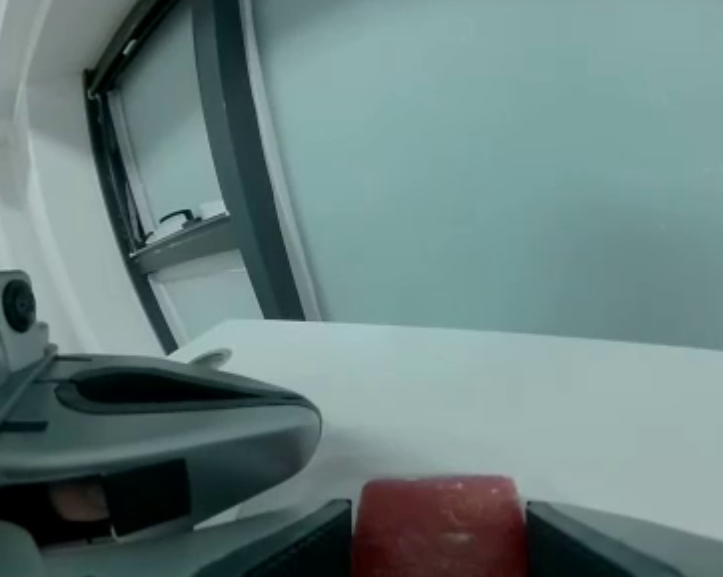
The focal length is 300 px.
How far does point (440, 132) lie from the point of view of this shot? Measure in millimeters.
approximately 539 millimeters

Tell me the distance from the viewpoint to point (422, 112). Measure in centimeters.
approximately 54.3 centimeters

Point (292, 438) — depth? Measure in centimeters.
approximately 9.8 centimeters

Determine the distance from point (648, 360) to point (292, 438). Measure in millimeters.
approximately 255 millimeters

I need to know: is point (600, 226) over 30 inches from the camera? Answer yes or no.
no

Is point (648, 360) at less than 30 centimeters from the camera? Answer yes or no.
yes

